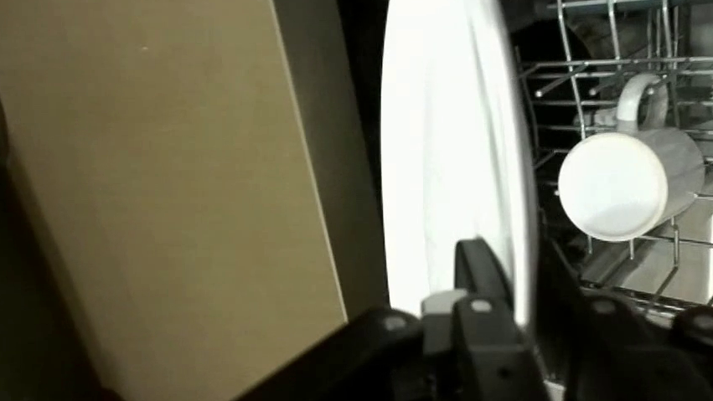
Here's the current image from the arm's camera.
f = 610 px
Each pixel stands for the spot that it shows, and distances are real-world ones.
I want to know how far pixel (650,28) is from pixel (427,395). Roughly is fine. 447 mm
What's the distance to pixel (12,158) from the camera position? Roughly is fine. 684 mm
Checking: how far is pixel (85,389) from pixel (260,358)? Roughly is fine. 570 mm
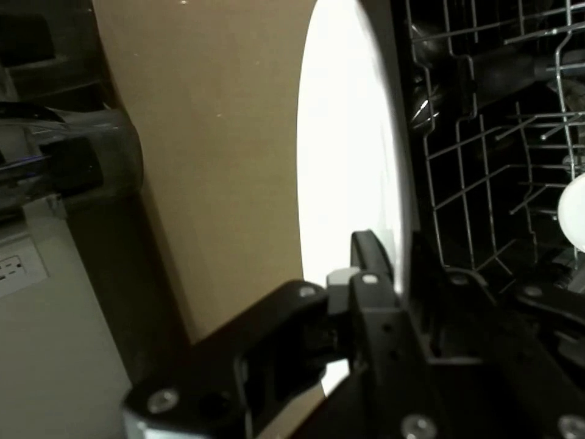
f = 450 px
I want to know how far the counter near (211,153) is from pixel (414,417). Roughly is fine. 423 mm
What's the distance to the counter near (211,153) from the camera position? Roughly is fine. 468 mm
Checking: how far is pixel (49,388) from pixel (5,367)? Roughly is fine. 83 mm
